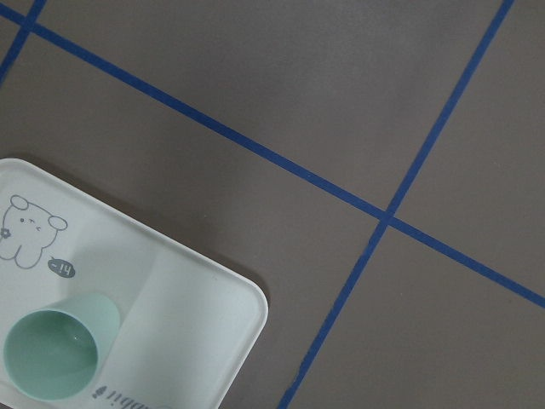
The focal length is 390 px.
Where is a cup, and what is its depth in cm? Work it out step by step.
Pixel: (57, 347)
Endpoints: (7, 370), (118, 328)
Span in the image = sqrt((118 - 7)^2 + (370 - 328)^2) = 119 px
Physical span: about 10.7 cm
Depth = focal length * physical span / span in the image = 390 * 10.7 / 119 = 35.1 cm
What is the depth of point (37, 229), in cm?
38.8
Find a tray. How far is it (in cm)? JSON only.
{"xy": [193, 317], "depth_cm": 40.2}
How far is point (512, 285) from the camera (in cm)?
42.3
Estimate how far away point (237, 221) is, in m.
0.403
